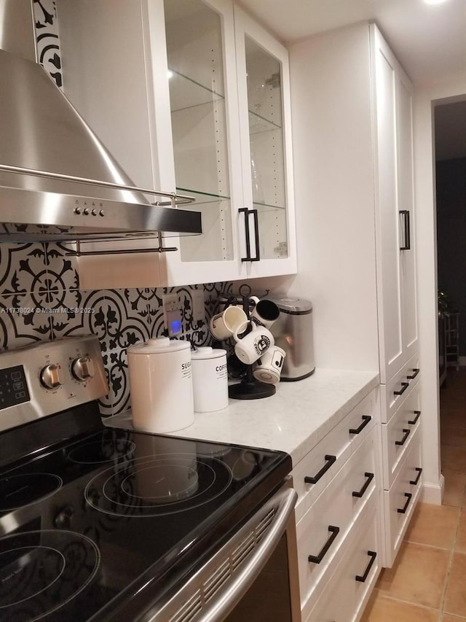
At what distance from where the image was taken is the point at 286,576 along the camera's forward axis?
1050 millimetres

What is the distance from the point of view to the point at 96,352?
131 centimetres

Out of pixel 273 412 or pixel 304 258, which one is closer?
pixel 273 412

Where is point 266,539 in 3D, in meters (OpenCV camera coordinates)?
(0.06, 0.43, 0.92)

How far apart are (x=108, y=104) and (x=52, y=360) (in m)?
0.67

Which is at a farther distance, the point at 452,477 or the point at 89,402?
the point at 452,477

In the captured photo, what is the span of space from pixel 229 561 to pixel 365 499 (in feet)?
3.21

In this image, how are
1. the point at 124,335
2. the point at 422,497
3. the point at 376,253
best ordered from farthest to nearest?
the point at 422,497 → the point at 376,253 → the point at 124,335

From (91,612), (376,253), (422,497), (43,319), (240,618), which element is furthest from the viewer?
(422,497)

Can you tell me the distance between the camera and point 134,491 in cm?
95

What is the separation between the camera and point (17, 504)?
3.09ft

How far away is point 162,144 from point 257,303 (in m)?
0.68

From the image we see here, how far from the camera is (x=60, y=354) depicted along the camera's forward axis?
1228mm

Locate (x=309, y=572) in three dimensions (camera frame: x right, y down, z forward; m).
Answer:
(0.19, 0.66, 1.23)

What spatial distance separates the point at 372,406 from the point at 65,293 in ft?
3.69

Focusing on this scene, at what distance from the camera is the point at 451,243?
5.27 m

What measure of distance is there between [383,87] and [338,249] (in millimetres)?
611

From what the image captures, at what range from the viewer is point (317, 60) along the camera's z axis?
5.84 ft

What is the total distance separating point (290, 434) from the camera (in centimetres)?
121

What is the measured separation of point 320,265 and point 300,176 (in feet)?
1.16

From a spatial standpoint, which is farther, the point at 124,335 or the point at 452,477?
the point at 452,477

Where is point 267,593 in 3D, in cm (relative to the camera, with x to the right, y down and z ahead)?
(7, 56, 96)

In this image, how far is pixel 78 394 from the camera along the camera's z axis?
1.26 metres
